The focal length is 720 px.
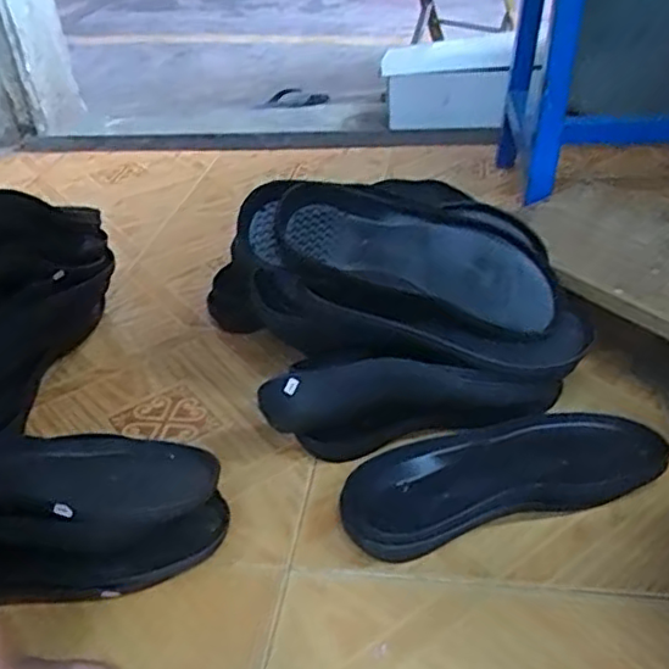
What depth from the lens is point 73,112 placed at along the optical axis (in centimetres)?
136.3

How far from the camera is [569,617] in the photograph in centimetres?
47.7

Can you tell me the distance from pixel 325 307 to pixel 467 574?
0.225m

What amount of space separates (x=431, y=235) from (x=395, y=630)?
30.0 centimetres

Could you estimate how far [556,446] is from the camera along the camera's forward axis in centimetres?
60.0

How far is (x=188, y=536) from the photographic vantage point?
0.529 meters

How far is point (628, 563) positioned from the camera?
516 mm

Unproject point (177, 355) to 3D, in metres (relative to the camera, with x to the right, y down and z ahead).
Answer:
(-0.166, 0.022, 0.767)

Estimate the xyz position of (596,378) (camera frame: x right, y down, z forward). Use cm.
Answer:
(24.8, 4.2, 68.7)

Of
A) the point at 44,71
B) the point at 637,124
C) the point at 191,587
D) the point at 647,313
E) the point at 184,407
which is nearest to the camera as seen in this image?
the point at 191,587

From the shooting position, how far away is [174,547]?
0.523 metres

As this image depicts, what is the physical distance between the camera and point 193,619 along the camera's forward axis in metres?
0.506

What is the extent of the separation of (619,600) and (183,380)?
434 mm

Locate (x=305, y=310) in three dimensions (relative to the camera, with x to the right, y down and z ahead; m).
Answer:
(-0.024, -0.020, 0.592)

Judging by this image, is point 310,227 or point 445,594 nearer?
point 445,594

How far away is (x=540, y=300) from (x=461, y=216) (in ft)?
0.322

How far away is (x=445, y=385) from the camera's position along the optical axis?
561mm

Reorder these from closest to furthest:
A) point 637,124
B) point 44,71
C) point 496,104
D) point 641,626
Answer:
point 641,626 → point 637,124 → point 496,104 → point 44,71

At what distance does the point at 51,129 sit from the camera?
1321mm

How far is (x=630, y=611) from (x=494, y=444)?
163mm

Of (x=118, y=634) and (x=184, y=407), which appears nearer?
(x=118, y=634)

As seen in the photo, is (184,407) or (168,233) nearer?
(184,407)

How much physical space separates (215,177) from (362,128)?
0.275 metres
